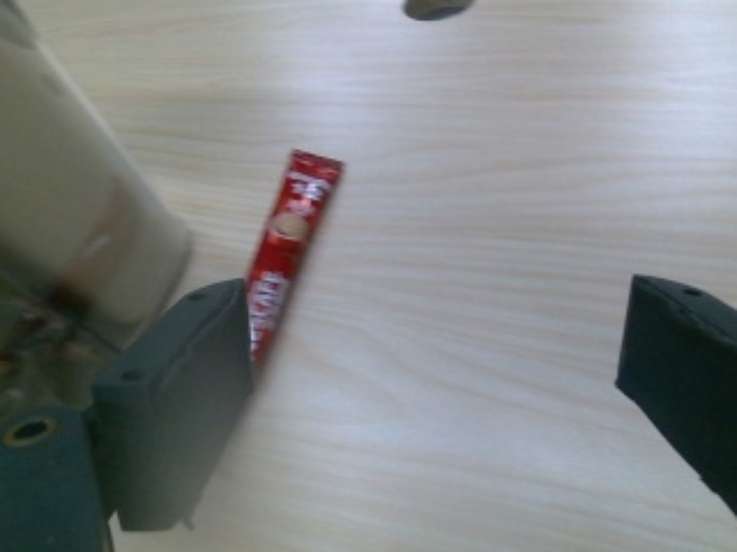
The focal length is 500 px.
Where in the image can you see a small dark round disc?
[434,8]

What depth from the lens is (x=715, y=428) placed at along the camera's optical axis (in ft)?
0.242

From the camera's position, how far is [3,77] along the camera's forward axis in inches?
6.16

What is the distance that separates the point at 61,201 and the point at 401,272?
0.129 m

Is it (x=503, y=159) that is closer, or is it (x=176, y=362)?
(x=176, y=362)

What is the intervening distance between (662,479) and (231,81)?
0.324 m

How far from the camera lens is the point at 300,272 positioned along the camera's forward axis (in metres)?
0.226

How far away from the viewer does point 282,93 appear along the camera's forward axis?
31.4 centimetres

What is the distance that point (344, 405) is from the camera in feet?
0.606

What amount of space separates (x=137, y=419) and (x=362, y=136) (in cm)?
22.7

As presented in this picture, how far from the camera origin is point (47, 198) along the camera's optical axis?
17.5cm

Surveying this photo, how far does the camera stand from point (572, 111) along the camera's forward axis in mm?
244

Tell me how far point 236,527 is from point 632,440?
0.436ft

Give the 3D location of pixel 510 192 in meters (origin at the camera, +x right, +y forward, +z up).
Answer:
(0.064, 0.224, 0.038)

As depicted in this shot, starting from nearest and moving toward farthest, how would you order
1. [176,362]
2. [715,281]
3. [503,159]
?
[176,362] → [715,281] → [503,159]

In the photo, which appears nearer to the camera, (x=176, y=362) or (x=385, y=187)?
(x=176, y=362)

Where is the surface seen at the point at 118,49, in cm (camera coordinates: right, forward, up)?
(-19.9, 40.6, 18.2)

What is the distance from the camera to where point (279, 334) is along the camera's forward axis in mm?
210
